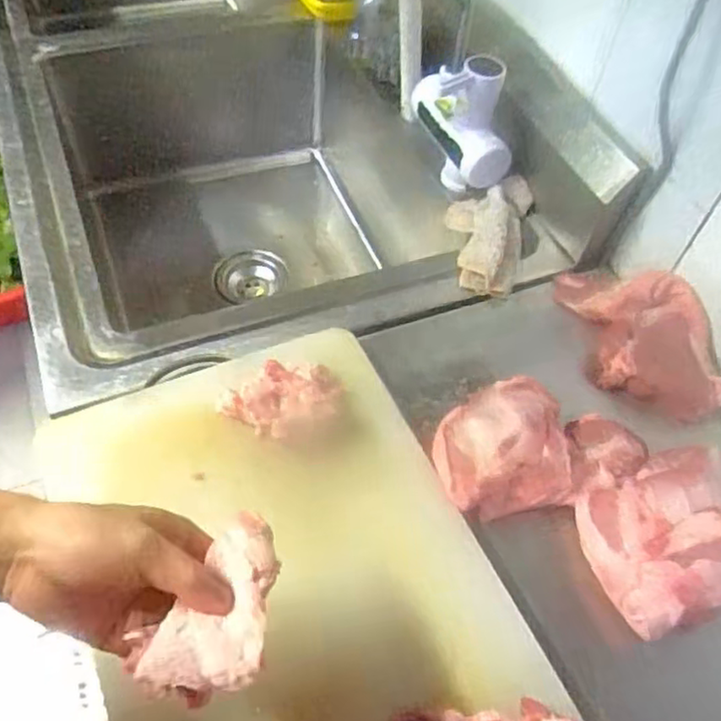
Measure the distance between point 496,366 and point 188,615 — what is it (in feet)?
1.315

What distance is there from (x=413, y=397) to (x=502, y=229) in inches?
8.12

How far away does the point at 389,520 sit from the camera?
539 mm

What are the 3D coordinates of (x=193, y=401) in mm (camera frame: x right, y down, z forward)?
(-143, 35, 580)

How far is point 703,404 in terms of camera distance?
0.622 metres

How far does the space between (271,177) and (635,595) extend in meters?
0.886

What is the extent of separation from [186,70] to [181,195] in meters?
0.216

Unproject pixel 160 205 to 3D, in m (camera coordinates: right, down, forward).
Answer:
(-0.331, -0.257, 1.121)

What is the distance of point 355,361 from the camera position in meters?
0.606

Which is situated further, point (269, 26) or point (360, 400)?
point (269, 26)

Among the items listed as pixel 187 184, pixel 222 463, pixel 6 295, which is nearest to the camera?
pixel 222 463

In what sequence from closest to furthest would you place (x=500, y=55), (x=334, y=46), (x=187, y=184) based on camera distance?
1. (x=500, y=55)
2. (x=334, y=46)
3. (x=187, y=184)

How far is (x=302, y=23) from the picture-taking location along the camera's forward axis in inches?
39.87

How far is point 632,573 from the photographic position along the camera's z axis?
1.671 ft

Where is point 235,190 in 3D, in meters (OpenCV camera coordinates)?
(-0.211, -0.286, 1.138)

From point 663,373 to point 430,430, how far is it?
22.4 cm

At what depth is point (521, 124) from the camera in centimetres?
73.7

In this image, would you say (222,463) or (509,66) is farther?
(509,66)

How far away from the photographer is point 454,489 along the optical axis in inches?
21.49

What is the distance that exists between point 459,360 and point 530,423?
12.4 cm

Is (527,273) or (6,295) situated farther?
(6,295)

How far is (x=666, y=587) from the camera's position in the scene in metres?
0.498

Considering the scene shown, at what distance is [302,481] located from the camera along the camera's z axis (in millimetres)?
552
